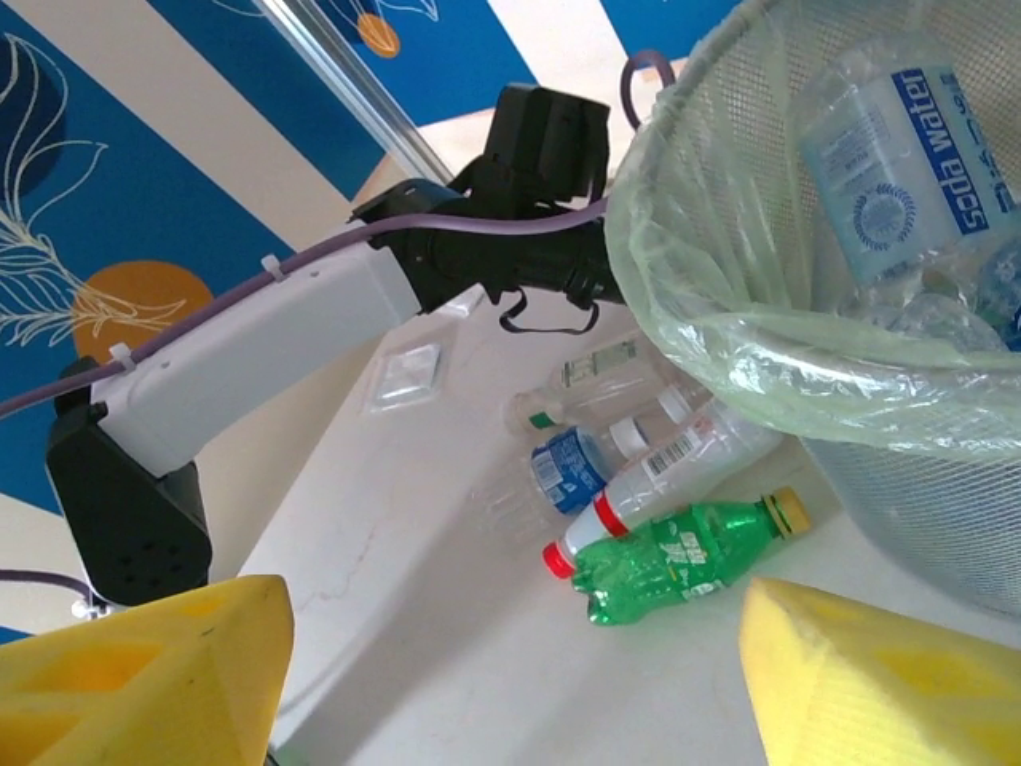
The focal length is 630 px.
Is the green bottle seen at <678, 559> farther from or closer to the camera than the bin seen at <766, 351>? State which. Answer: farther
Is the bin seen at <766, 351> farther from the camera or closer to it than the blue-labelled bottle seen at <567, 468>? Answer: closer
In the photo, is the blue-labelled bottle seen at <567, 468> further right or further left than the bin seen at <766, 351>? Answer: left
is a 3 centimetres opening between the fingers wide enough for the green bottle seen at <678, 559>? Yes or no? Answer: no
